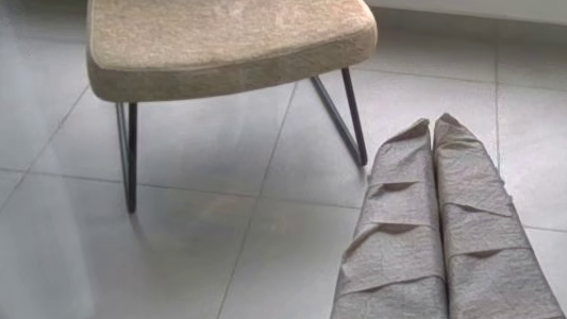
(1) Measure the surface at [216, 148] to the surface at [149, 48], straight line. Give it in m. Use a full sentence.
Solution: The straight-line distance between the surface at [216, 148] and the surface at [149, 48] is 0.39 meters.
(2) Which is closer: the surface at [149, 48], the surface at [216, 148]? Use a full sentence.
Solution: In the depth comparison of the surface at [149, 48] and the surface at [216, 148], the closer one is the surface at [149, 48].
(3) Identify the one closer to the camera: the surface at [461, 45] or the surface at [540, 190]. Use a full sentence.
Solution: The surface at [461, 45] and the surface at [540, 190] differ in depth, and the closer of them is the surface at [540, 190].
